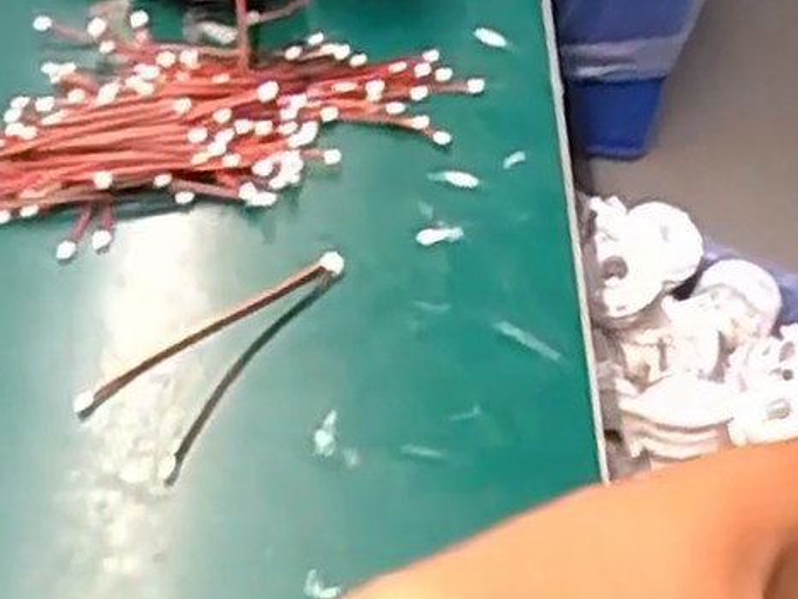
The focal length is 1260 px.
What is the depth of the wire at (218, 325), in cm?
43.3
